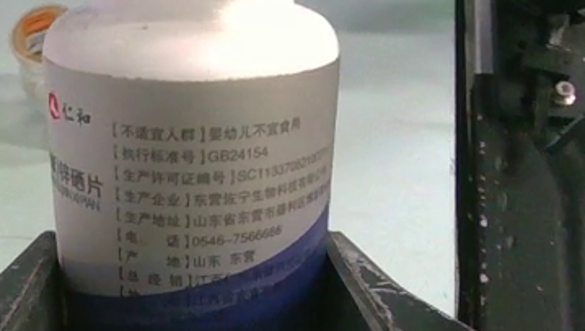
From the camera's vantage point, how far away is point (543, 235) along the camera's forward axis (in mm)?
396

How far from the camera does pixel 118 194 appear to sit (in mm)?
104

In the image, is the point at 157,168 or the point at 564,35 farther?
the point at 564,35

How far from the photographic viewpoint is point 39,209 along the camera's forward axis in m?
0.416

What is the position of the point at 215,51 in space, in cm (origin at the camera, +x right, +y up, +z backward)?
(-1.1, 1.6, -9.8)

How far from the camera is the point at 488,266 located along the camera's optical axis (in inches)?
15.34

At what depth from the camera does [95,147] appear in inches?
4.03

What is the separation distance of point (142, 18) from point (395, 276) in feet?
1.032

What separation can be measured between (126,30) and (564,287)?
33.8cm

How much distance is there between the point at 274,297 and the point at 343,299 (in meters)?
0.012

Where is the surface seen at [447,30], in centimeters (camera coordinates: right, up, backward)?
(9.8, 8.8, -46.8)

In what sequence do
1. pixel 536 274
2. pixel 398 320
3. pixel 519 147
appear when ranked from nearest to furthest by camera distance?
1. pixel 398 320
2. pixel 536 274
3. pixel 519 147

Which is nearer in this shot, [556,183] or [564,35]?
[556,183]

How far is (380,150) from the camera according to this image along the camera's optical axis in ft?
1.406

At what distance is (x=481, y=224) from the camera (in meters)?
0.401

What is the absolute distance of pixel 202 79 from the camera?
0.097 metres

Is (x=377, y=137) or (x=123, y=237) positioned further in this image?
(x=377, y=137)

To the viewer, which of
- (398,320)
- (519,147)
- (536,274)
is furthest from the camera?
(519,147)

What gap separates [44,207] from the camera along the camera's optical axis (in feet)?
1.367

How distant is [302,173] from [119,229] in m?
0.030

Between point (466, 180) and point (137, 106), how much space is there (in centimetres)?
34.6

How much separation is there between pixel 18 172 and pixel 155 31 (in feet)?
1.197

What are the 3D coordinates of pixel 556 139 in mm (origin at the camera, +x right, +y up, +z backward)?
(146, 15, -412)
